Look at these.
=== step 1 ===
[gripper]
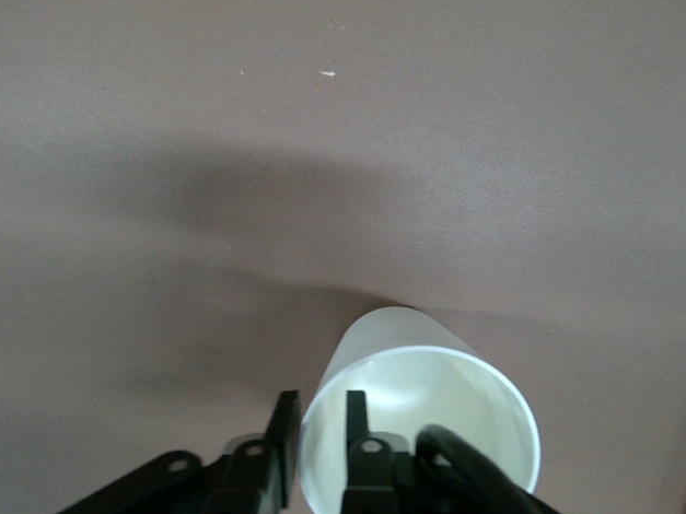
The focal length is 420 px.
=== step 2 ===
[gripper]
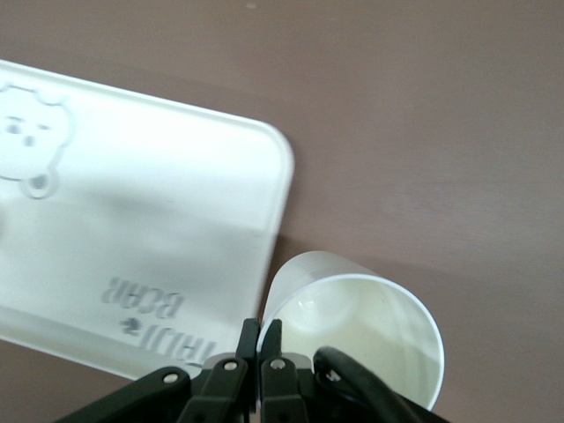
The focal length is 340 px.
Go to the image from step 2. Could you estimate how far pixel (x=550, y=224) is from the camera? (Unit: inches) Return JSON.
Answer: {"answer_in": 9.8}
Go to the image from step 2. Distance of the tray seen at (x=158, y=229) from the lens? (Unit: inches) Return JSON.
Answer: {"answer_in": 10.8}
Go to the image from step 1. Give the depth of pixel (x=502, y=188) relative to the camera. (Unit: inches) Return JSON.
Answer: {"answer_in": 7.8}
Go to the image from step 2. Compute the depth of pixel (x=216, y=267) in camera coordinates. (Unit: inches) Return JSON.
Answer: {"answer_in": 10.6}
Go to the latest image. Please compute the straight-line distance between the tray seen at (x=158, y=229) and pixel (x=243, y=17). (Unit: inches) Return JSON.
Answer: {"answer_in": 7.1}
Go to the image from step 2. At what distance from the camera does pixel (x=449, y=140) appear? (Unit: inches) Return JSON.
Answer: {"answer_in": 9.9}
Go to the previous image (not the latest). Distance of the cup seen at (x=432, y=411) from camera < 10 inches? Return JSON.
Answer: {"answer": true}
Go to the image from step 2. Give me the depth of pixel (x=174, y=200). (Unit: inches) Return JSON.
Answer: {"answer_in": 10.7}
